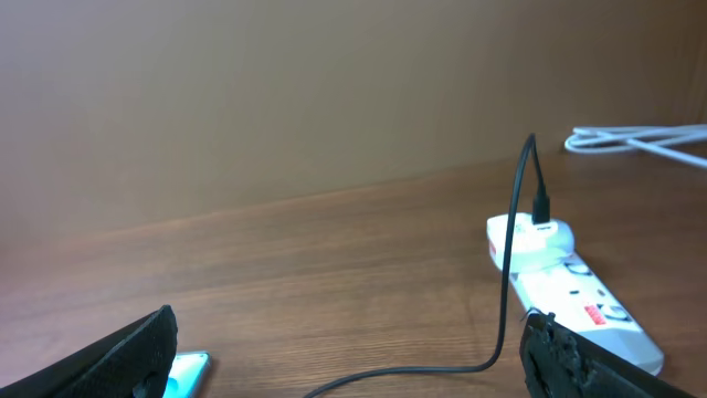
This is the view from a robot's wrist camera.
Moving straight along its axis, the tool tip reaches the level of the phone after sixteen centimetres.
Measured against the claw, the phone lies left.
